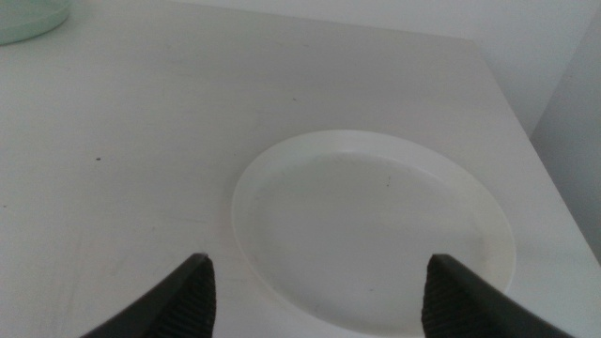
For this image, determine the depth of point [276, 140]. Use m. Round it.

0.38 m.

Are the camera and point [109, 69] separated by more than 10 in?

Yes.

